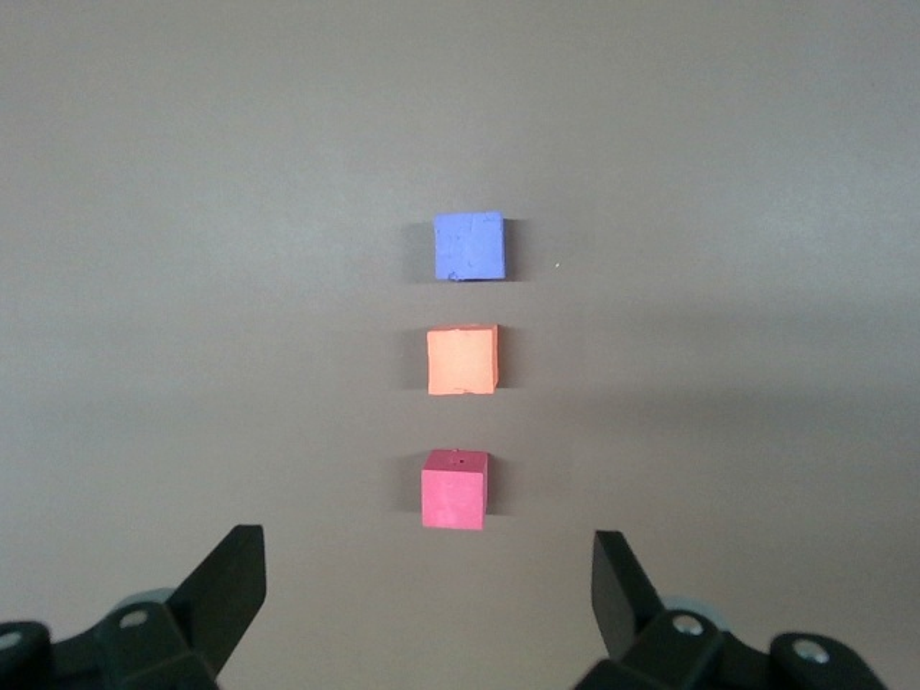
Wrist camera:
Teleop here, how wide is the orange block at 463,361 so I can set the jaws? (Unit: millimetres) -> Around 66mm across.
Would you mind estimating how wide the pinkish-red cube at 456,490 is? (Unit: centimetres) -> Around 6.4cm, I'd say.
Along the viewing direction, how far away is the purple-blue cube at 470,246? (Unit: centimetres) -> Somewhere near 50.4cm.
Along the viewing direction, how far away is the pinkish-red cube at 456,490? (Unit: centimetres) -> Somewhere near 54.0cm.
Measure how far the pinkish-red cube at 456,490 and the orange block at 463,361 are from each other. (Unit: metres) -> About 0.128m apart.
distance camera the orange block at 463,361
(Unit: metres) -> Around 0.519m.
